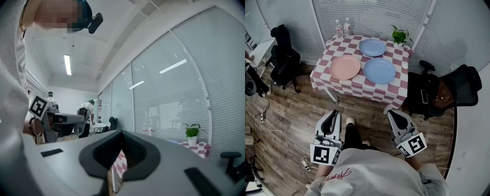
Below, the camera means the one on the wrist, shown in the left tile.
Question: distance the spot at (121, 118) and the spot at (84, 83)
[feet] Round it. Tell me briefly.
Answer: Around 11ft, point to point.

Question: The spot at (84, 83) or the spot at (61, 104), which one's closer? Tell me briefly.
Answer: The spot at (61, 104) is closer to the camera.

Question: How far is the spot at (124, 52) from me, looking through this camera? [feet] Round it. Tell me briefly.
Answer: About 6ft.

